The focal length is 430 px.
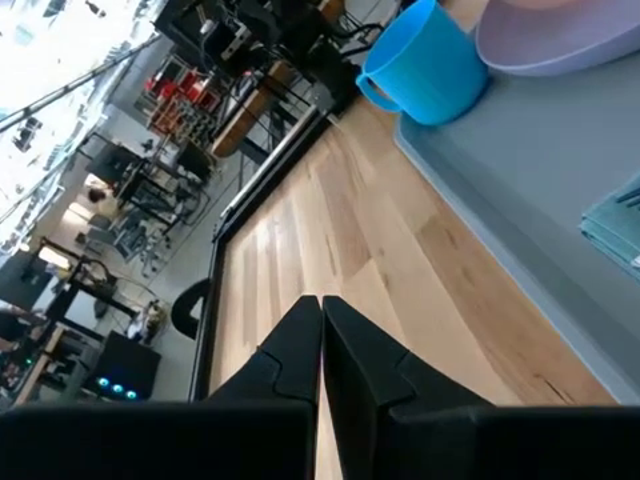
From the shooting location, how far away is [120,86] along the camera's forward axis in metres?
5.016

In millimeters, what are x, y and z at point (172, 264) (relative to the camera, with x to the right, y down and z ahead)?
(-1790, 298, 5098)

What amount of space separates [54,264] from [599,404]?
4887mm

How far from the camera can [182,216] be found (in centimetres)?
556.8

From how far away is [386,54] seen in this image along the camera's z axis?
0.440 metres

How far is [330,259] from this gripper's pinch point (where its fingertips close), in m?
0.363

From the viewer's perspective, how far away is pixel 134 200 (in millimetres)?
5074

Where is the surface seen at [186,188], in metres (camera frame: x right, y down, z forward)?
(-1.797, -0.685, 5.646)

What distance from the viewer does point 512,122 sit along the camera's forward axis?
35.5 cm

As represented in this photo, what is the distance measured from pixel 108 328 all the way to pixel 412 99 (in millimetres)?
4822

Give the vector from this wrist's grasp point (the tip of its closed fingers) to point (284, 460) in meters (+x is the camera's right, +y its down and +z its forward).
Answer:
(-0.004, -0.002, -0.075)

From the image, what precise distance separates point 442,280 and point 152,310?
4594mm

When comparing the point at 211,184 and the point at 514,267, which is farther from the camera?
the point at 211,184

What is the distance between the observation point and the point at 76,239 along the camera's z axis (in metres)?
4.579

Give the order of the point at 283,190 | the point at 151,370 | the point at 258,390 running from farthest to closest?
the point at 151,370 → the point at 283,190 → the point at 258,390

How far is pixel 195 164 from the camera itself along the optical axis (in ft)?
18.640

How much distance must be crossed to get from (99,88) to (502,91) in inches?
219.05

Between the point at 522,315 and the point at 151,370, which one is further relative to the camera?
the point at 151,370

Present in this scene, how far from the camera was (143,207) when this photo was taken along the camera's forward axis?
5.098 metres

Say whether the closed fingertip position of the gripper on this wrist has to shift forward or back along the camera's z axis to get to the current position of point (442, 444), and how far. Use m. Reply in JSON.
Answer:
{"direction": "back", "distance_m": 0.067}

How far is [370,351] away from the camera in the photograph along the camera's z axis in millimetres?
75

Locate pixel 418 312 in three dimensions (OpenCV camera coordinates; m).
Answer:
(0.071, 0.053, 0.323)

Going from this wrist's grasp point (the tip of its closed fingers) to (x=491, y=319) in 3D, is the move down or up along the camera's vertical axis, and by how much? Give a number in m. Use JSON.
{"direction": "down", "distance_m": 0.028}

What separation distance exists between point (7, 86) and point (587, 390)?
5.727 meters

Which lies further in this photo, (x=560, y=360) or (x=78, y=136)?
(x=78, y=136)

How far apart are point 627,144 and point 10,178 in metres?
5.437

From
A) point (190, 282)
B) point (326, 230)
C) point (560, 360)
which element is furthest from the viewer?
point (190, 282)
